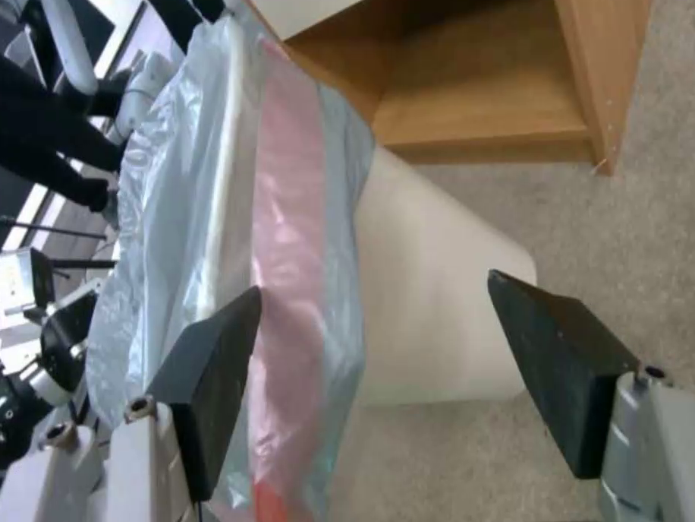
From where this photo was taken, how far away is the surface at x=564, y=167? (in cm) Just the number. 49.8
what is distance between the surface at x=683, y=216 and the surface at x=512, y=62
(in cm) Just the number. 25.1
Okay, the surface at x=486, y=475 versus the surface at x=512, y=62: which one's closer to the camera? surface at x=486, y=475
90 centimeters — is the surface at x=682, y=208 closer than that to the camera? yes
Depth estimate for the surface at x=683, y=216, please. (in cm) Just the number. 40.0
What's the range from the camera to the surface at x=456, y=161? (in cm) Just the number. 61.4
